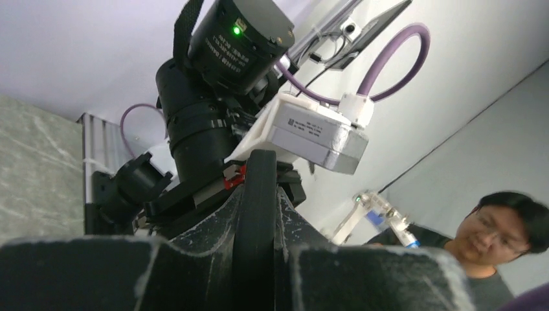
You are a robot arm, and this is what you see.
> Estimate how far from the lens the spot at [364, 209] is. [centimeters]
About 108.6 centimeters
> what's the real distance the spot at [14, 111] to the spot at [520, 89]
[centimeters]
About 275.9 centimeters
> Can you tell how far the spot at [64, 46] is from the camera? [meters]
About 0.541 meters
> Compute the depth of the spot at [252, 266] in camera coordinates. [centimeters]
About 7.9 centimeters
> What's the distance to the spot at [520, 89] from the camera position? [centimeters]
About 201.2 centimeters
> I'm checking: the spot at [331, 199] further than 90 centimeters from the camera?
Yep
